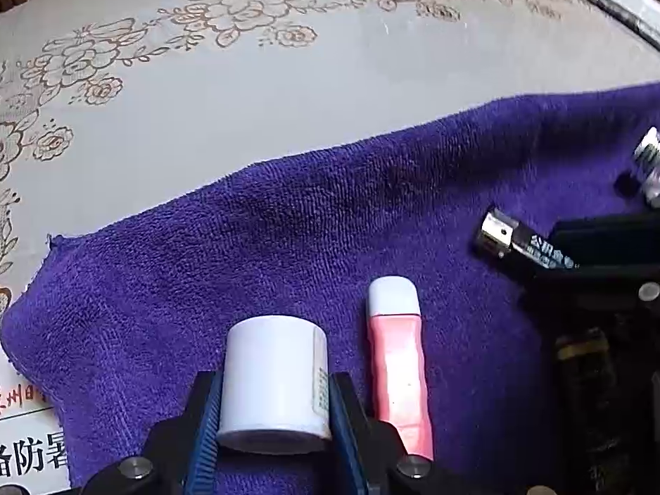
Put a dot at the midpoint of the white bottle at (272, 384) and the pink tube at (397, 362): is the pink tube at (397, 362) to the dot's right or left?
right
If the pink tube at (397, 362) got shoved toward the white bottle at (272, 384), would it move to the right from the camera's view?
no
